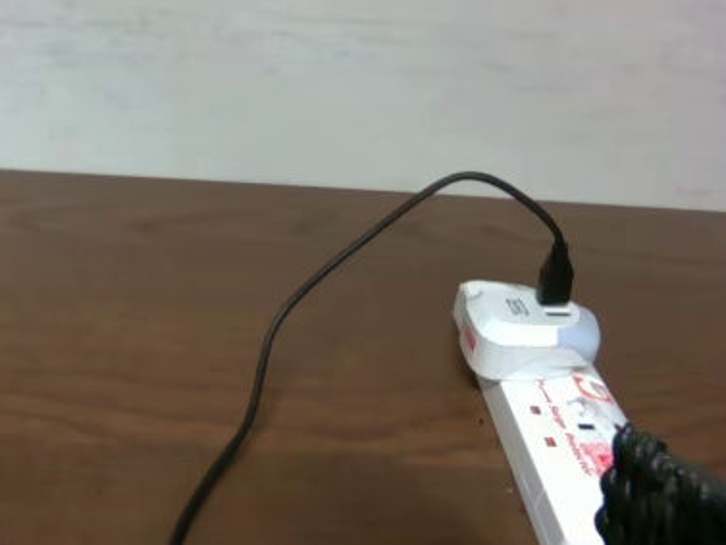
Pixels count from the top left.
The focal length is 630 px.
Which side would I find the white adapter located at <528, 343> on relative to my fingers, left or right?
I'm going with right.
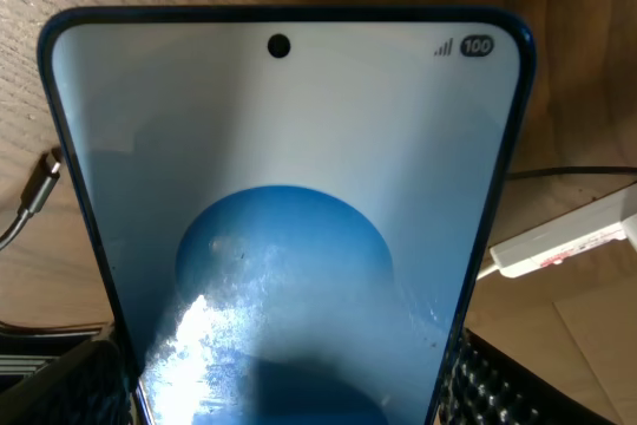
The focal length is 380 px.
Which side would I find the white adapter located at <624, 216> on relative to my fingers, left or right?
I'm going with right.
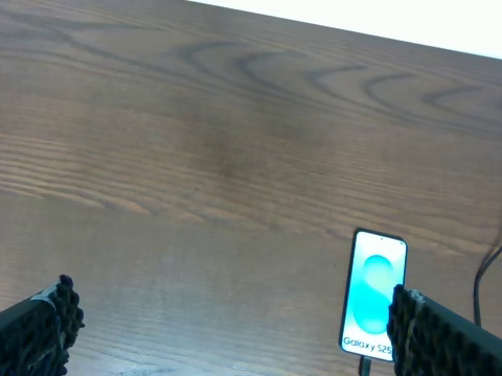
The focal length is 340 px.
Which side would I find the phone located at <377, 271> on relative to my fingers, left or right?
I'm going with right.
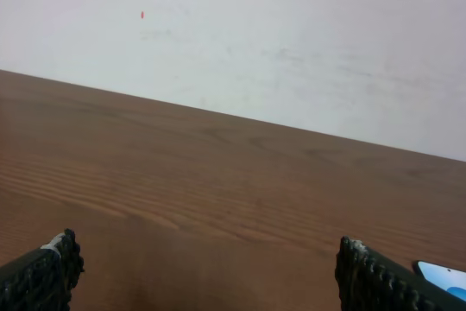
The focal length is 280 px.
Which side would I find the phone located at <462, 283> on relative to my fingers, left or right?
I'm going with right.
